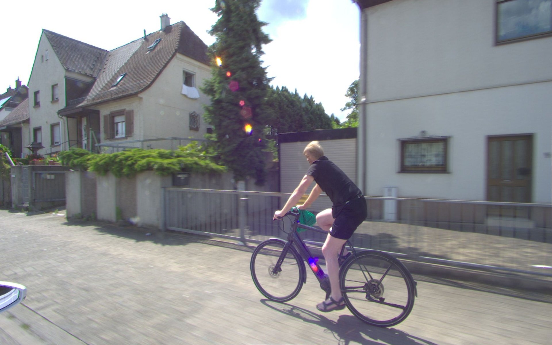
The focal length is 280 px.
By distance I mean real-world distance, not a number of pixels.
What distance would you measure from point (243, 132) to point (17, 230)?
6.42m

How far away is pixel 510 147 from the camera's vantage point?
22.6ft

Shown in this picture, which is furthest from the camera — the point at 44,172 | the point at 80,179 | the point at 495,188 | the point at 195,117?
the point at 195,117

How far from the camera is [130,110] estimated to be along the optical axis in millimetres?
15025

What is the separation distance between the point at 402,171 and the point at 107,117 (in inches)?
622

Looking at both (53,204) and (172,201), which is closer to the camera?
(172,201)

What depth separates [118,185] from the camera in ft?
25.8

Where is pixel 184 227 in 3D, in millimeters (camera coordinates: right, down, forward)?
(-2367, 1230, 7235)

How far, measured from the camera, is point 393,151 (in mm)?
8025

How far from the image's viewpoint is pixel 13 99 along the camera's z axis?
31.7 metres

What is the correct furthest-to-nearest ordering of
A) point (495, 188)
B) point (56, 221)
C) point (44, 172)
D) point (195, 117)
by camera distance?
point (195, 117) > point (44, 172) > point (56, 221) > point (495, 188)

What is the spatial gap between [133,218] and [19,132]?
23034mm

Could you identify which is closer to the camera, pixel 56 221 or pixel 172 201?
pixel 172 201

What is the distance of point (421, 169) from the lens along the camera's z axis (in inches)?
309

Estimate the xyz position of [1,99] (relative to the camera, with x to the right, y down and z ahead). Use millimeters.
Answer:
(-35632, -9745, 36544)

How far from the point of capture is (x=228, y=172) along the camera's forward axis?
8790mm

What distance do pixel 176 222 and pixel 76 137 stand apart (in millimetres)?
15247

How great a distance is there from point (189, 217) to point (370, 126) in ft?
18.6

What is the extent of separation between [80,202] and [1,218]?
9.53ft

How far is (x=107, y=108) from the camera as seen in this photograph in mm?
16203

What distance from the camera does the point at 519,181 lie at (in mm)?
6814

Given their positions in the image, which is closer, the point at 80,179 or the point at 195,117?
the point at 80,179

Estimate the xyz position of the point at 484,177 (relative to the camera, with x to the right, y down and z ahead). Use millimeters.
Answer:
(5117, -4, 6933)
